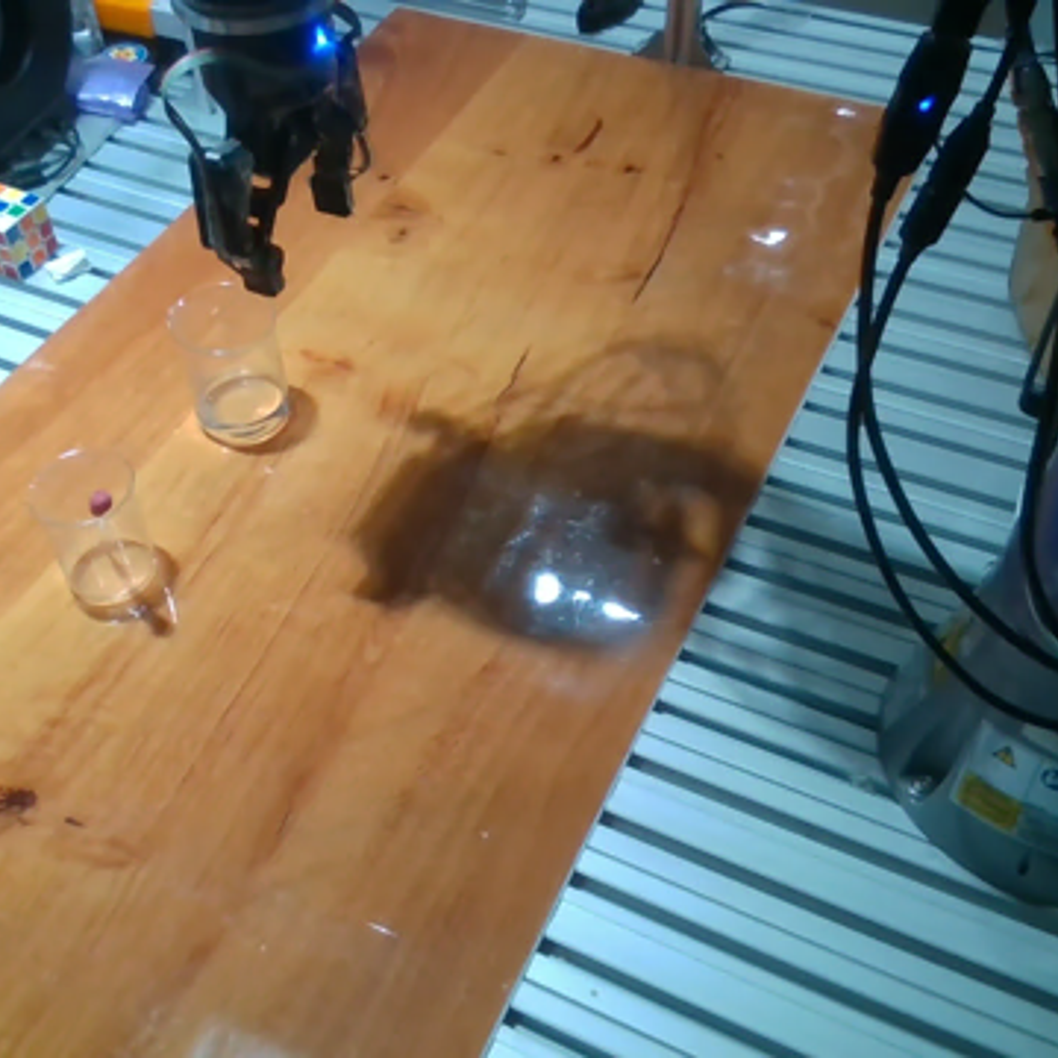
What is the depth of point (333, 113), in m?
0.839
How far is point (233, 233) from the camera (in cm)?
74.9
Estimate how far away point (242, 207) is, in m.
0.744
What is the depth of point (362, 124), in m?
0.835
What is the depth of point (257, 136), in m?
0.740
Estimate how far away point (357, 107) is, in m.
0.823
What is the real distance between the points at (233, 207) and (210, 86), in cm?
6.6
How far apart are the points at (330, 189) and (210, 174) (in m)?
0.136
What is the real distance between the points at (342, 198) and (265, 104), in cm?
13.5
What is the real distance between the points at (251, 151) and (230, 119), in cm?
2.0
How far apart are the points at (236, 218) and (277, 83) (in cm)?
7.6
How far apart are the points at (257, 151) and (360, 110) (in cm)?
10.8
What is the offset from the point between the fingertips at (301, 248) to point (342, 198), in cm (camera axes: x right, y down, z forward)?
2.4, -3.5, 1.4
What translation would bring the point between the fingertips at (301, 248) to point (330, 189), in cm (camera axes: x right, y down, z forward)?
1.7, -4.0, 1.4
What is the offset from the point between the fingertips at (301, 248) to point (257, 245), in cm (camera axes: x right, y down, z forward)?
-1.6, 1.2, -6.8
